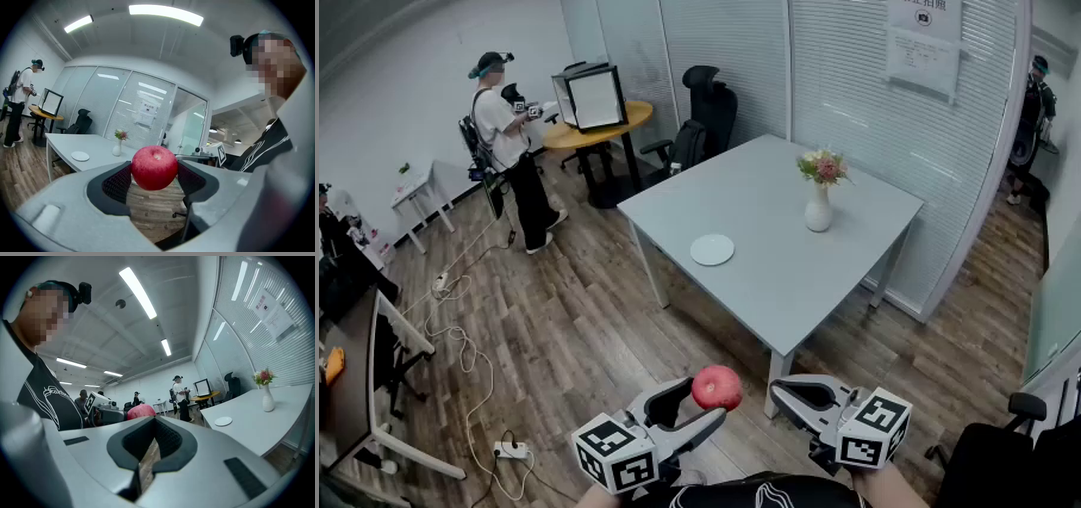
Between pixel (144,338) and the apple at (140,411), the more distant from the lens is pixel (144,338).
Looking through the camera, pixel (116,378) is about 5.24m away.
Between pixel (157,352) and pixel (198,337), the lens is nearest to pixel (198,337).
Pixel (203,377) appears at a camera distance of 3.18m.
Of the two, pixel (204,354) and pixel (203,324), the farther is pixel (204,354).
